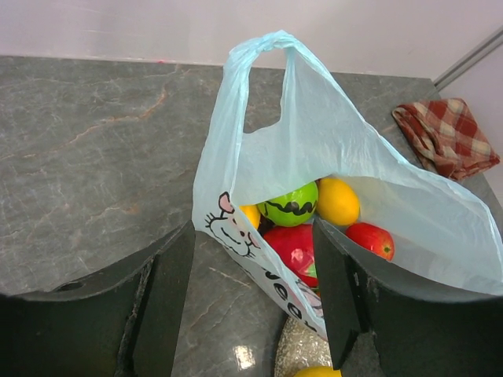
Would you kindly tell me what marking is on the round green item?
It has dark stripes on its green surface.
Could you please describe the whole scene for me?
A pale plastic bag with a cartoon face printed on it lies open on a dark grey surface, holding several red, yellow and green round items that look like fruit. A folded reddish-brown cloth rests towards the back on the right, and a pale wall runs along the far edge. Two dark gripper fingers reach in from the near side.
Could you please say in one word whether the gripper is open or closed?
Open
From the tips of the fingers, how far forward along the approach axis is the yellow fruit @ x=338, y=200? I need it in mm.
180 mm
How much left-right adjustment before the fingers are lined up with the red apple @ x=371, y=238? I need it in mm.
Right: 164 mm
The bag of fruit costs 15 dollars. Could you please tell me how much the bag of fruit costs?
15 dollars
